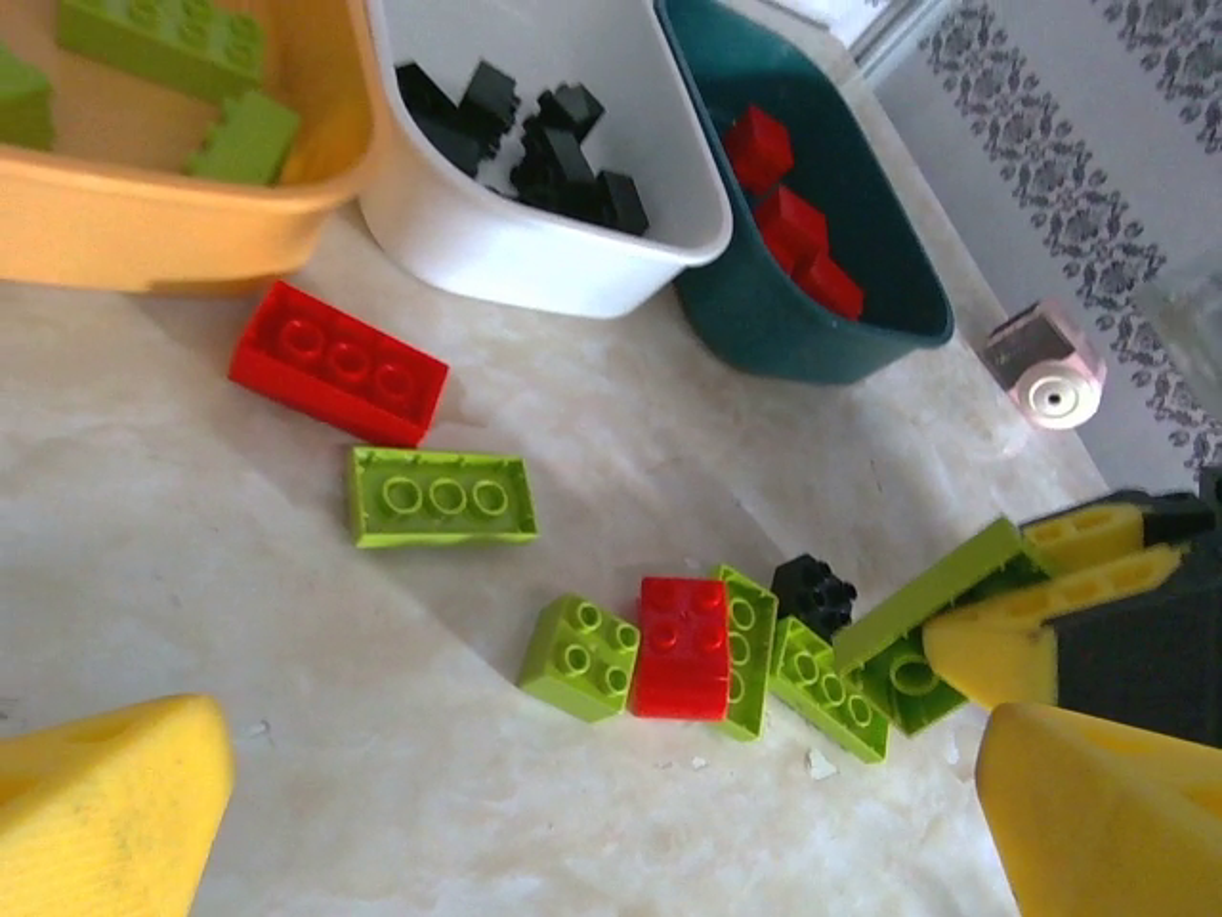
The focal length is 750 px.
> Pulling the long red brick at x=337, y=362 to centre it in the picture: is the leading edge its right or left side?
A) right
B) left
A)
> Which way, left or right, would the black cube at x=812, y=589 travel in the picture if someone kicked it straight at the long red brick at x=337, y=362?
A) right
B) left
B)
> Does a band rising from the image's bottom edge touch the long red brick at x=337, y=362 before it touches the black cube at x=812, y=589?
A) yes
B) no
B)
